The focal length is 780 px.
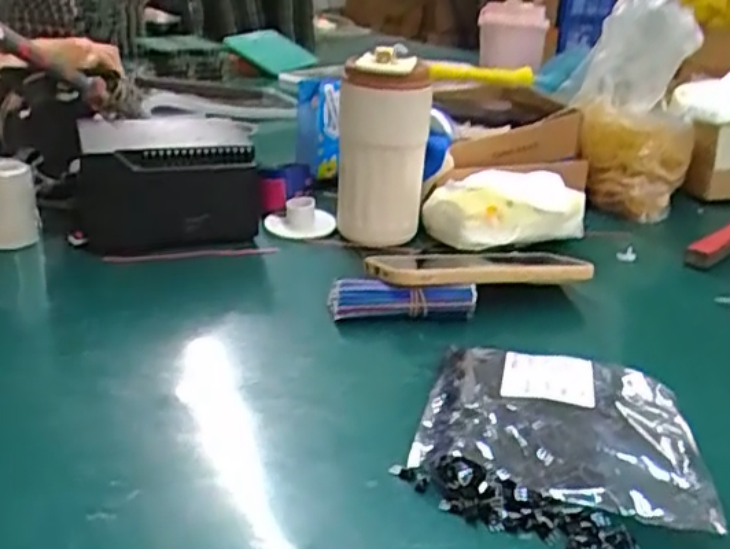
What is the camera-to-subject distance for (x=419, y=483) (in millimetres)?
394

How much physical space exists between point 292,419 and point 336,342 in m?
0.10

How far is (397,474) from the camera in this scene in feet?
1.32

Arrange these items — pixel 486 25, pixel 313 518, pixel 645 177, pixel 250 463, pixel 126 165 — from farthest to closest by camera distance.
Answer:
pixel 486 25
pixel 645 177
pixel 126 165
pixel 250 463
pixel 313 518

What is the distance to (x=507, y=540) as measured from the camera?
36.2cm

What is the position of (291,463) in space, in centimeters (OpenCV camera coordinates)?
(-3.8, 9.7, 40.3)

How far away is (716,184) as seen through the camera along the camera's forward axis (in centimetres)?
85.0

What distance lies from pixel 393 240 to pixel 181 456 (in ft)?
1.11

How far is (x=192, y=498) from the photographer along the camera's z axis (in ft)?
1.23

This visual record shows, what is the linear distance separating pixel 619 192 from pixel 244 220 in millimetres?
384

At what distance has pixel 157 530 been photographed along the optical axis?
0.35 metres

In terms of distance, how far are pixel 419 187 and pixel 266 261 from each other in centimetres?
14.9

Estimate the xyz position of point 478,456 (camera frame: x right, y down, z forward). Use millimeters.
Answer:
(55, 89, 383)

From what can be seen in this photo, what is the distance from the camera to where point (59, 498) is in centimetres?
37.0

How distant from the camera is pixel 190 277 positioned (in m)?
0.61

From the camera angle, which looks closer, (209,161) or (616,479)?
(616,479)

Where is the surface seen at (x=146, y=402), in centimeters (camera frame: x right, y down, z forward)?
(-12.6, 7.4, 45.1)

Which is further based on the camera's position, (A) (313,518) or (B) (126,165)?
(B) (126,165)

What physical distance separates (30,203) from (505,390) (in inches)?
16.25

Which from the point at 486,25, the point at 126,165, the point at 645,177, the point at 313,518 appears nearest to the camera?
the point at 313,518

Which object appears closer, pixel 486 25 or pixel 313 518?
pixel 313 518

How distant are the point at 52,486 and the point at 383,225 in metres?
0.37

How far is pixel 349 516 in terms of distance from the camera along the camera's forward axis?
366 millimetres
